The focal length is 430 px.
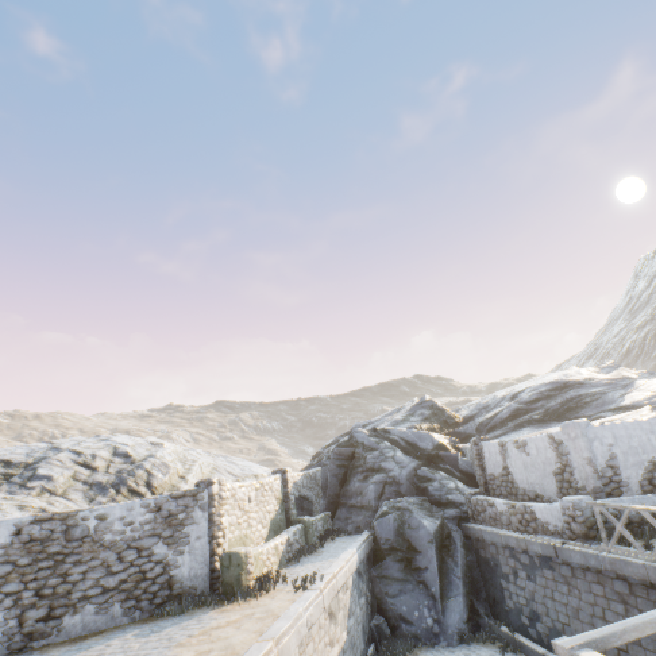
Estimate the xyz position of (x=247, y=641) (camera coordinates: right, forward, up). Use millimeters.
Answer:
(-1530, 9077, -6301)

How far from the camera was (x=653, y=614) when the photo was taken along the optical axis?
23.6ft

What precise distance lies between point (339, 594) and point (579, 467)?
8.07m

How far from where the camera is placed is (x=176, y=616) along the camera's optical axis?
11.9 meters

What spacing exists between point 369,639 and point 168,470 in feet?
38.1

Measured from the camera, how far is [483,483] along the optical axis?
1784 centimetres

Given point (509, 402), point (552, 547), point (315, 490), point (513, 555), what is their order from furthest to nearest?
point (509, 402) → point (315, 490) → point (513, 555) → point (552, 547)

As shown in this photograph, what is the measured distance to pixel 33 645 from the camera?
37.4ft

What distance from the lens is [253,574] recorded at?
509 inches

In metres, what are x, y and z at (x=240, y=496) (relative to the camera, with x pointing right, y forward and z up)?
(-2.87, 15.45, -5.82)

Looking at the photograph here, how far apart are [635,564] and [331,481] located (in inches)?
591

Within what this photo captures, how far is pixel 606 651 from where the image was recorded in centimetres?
1027

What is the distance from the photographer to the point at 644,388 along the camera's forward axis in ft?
80.6

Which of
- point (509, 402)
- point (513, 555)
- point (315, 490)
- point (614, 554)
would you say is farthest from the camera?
point (509, 402)

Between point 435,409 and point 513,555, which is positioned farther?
point 435,409

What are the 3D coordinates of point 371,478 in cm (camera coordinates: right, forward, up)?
(220, 2049, -715)

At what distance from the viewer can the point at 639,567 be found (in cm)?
928

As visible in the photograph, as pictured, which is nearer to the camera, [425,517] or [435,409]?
[425,517]

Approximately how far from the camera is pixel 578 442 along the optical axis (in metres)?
12.6

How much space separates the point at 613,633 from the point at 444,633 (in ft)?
32.6

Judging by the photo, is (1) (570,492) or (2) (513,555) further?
(2) (513,555)

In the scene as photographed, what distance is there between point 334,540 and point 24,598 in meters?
10.9

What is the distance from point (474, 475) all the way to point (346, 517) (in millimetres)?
6425
